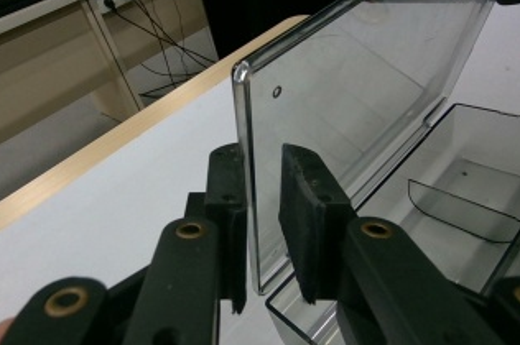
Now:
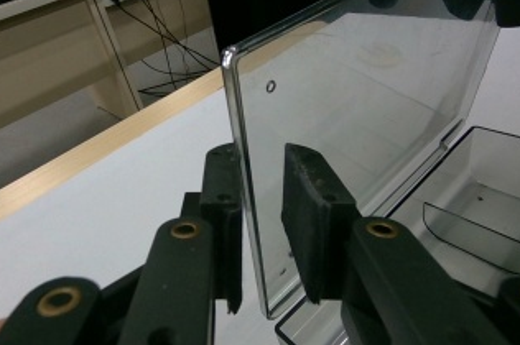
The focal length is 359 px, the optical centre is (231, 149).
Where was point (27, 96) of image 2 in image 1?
[30, 106]
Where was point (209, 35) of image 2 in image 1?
[206, 35]
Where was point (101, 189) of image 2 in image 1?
[103, 189]
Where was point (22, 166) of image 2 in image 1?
[30, 176]
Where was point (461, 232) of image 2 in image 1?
[445, 206]
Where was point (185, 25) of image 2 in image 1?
[181, 26]
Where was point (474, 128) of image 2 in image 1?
[456, 106]
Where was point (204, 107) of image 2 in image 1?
[200, 104]
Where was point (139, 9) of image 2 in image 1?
[135, 13]
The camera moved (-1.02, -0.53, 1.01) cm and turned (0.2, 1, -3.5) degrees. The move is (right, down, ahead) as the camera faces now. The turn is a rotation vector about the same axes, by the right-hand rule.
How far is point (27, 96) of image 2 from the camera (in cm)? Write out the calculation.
In image 1: (30, 106)
Lens distortion: small
Corrected for the turn = (30, 106) rotated by (-0.2, -1, 3.5) degrees = (25, 94)
Parallax in x = 25 − 27 = -2 px, too small to triangulate
Depth by eye ≈ 147.9 cm
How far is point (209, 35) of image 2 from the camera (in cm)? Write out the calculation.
In image 1: (206, 35)
Lens distortion: small
Corrected for the turn = (206, 35) rotated by (-0.2, -1, 3.5) degrees = (207, 35)
Parallax in x = 207 − 209 = -2 px, too small to triangulate
Depth by eye ≈ 193.9 cm
